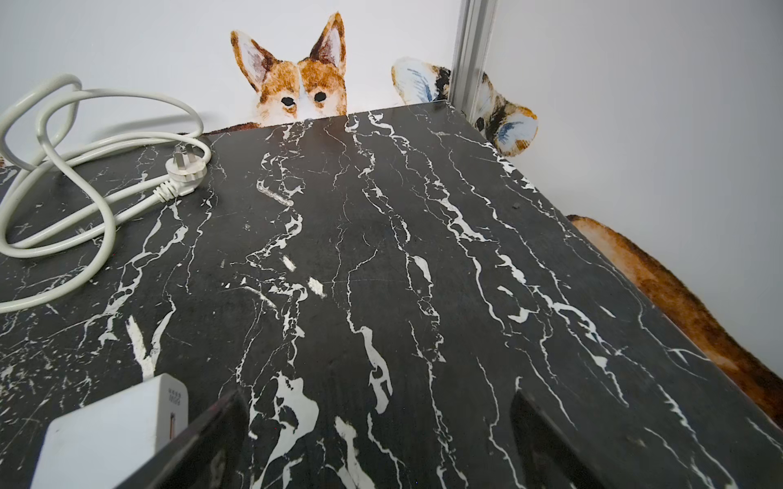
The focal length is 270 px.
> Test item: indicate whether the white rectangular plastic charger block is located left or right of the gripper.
left
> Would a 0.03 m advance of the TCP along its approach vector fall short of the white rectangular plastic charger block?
no
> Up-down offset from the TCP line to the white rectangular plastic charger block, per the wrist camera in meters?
down: 0.05
